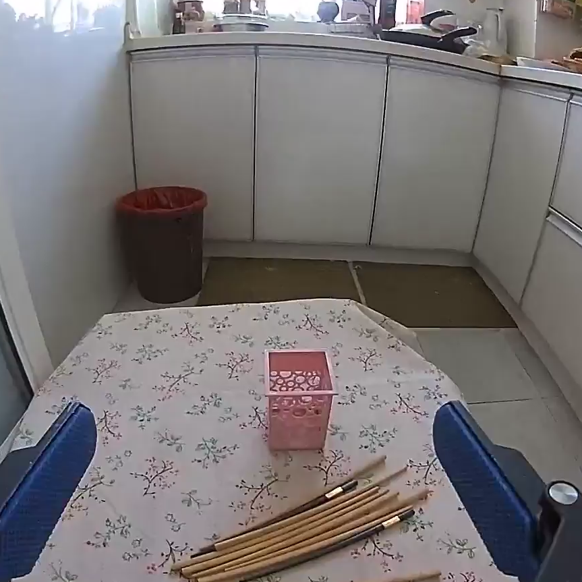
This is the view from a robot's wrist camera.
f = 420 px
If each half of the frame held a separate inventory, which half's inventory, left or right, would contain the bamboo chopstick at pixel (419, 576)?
right
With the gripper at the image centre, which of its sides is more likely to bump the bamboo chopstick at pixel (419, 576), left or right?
right
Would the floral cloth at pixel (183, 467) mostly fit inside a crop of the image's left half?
yes
